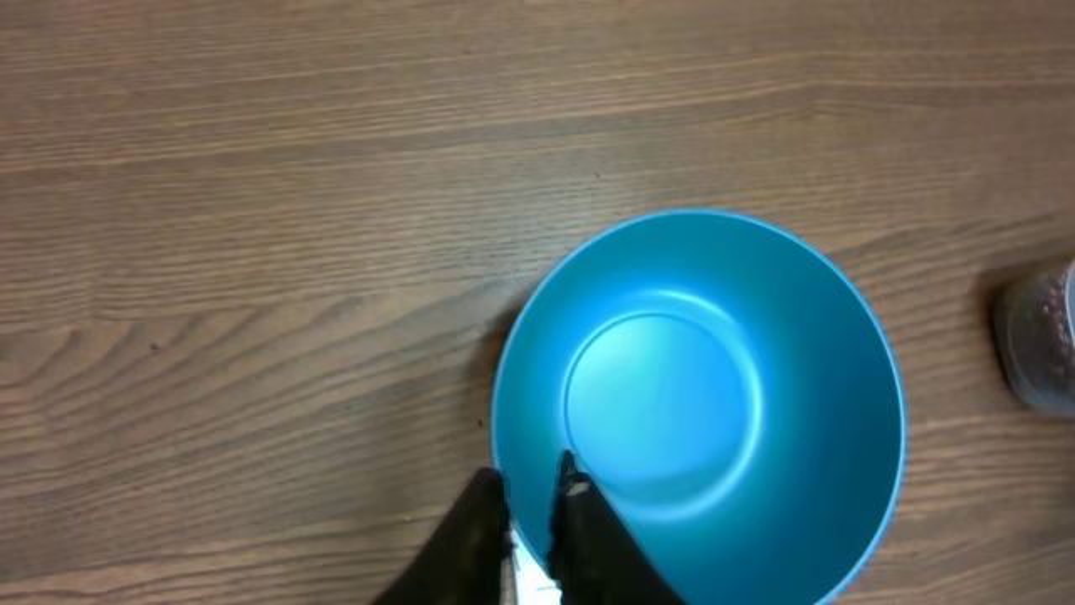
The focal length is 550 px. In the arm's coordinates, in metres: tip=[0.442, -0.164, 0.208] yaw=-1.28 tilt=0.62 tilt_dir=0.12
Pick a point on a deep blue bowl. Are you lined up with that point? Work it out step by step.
Deep blue bowl: at (699, 370)
Spot straight below the gripper: (500, 439)
Gap right in the picture ≈ 0.105 m
Gap up in the picture ≈ 0.029 m
Picture right, in the arm's axes = (cos(yaw), sin(yaw)) = (cos(-1.28), sin(-1.28)) = (0.287, -0.958)
Picture up, in the arm's axes = (-sin(yaw), cos(yaw)) = (0.958, 0.287)
Move = gap right * picture right + gap up * picture up = 0.105 * (0.287, -0.958) + 0.029 * (0.958, 0.287) = (0.058, -0.092) m
New position = tip + move = (0.442, -0.164) + (0.058, -0.092) = (0.500, -0.256) m
Distance to move = sqrt(0.058^2 + (-0.092)^2) = 0.109 m
Lined up (within 0.02 m)? 0.109 >= 0.02, so no
